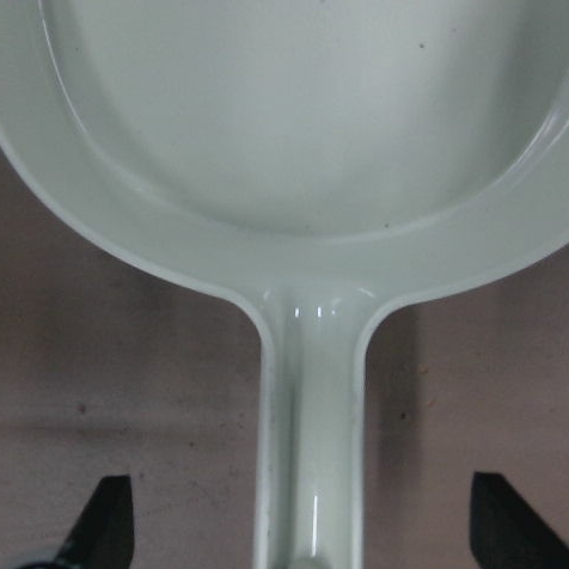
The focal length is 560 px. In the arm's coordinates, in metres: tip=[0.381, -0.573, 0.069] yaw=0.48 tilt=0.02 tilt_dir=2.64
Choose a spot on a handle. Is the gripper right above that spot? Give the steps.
Handle: pixel (309, 442)
Going straight down, the gripper lands at: (298, 485)
Error right in the image ~ 0.004 m
Error up in the image ~ 0.012 m
Image right, in the arm's axes = (cos(yaw), sin(yaw)) = (cos(0.48), sin(0.48)) = (0.887, 0.462)
Image up, in the arm's axes = (-sin(yaw), cos(yaw)) = (-0.462, 0.887)
Move = error right * image right + error up * image up = 0.004 * (0.887, 0.462) + 0.012 * (-0.462, 0.887) = (-0.002, 0.012) m
Target = tip + move = (0.381, -0.573) + (-0.002, 0.012) = (0.379, -0.561) m
Distance to move = sqrt((-0.002)**2 + 0.012**2) = 0.012 m
Lined up (within 0.02 m)? 0.012 < 0.02, so yes
